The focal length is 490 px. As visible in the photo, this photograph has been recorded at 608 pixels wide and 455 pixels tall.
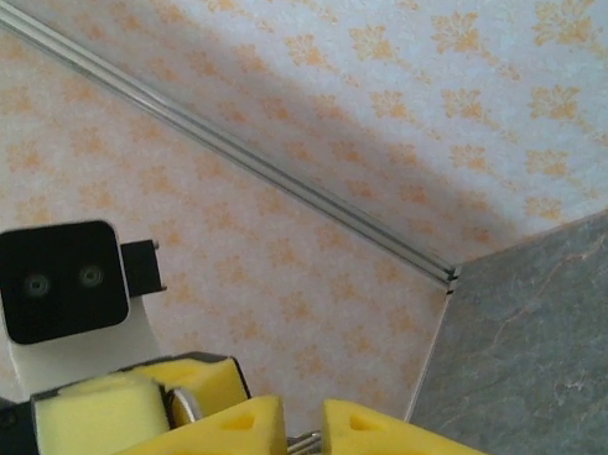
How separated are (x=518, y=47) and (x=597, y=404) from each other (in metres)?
0.344

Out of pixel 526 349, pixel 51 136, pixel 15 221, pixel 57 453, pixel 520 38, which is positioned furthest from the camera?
pixel 51 136

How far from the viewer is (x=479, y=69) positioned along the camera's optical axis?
497 millimetres

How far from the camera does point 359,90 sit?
602 millimetres

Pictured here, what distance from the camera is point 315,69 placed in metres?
0.605

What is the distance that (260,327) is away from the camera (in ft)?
2.584

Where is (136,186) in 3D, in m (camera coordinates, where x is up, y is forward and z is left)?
(0.067, 0.781, 0.270)

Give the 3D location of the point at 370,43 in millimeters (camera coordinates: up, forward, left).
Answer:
(200, 530, -73)

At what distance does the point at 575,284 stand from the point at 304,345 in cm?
42.0

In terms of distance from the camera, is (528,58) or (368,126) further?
(368,126)

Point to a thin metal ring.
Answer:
(186, 402)

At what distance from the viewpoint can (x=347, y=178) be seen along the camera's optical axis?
0.790 m

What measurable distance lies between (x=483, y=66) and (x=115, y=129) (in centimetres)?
57.5

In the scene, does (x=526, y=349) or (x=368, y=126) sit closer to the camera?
(x=526, y=349)

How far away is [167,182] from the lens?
797mm

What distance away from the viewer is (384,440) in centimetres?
7.2

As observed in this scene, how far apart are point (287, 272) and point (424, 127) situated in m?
0.345

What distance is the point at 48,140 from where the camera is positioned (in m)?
0.757
